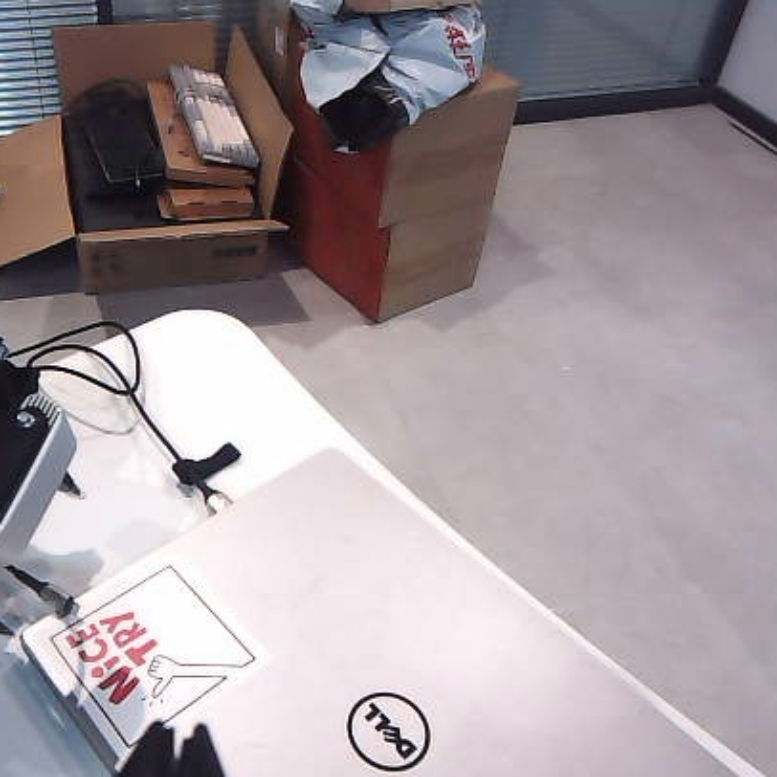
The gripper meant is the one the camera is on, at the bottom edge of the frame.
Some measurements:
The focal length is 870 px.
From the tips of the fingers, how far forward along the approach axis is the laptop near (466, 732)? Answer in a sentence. I'd say 226 millimetres.
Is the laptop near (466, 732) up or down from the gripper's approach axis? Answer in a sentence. Move down.
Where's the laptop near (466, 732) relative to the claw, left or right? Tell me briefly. Hmm, right.
